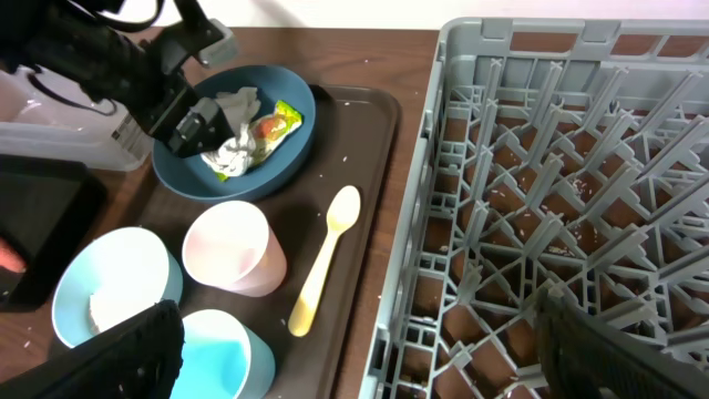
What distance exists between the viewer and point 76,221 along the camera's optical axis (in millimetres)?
424

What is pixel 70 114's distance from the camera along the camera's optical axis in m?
0.558

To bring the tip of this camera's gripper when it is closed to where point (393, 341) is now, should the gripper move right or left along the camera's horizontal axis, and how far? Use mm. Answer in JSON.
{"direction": "right", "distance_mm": 33}

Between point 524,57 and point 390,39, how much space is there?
0.664 feet

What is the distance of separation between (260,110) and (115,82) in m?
0.192

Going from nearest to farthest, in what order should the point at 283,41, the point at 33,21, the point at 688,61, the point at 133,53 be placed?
the point at 33,21, the point at 133,53, the point at 688,61, the point at 283,41

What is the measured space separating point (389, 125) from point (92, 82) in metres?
0.298

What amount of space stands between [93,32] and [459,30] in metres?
0.332

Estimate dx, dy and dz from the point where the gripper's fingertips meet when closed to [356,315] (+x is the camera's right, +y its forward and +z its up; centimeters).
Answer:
(0.5, 24.1, -7.5)

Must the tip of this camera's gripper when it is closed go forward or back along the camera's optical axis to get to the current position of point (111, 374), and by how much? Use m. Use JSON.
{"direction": "back", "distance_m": 0.026}

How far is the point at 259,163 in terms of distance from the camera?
0.440 metres

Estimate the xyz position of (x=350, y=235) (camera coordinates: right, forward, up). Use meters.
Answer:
(0.000, 0.373, -0.039)

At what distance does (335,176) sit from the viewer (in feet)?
1.371

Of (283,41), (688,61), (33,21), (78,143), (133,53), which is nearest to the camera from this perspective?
(33,21)

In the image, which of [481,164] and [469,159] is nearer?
[481,164]

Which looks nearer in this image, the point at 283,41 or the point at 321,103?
the point at 321,103

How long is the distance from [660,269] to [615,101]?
0.631 feet

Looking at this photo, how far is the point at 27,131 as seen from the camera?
1.357ft

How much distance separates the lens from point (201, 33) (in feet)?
1.123

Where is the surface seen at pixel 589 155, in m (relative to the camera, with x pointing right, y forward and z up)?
(0.236, 0.352, 0.041)

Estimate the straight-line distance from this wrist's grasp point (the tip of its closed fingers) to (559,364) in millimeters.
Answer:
51

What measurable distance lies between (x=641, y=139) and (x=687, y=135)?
0.065 metres

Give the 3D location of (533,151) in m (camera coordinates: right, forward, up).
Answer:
(0.187, 0.367, 0.047)

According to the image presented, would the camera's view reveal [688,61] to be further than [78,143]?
No

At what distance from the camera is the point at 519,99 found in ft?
1.378

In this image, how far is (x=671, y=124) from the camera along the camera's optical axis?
36.1cm

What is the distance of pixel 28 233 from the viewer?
1.481ft
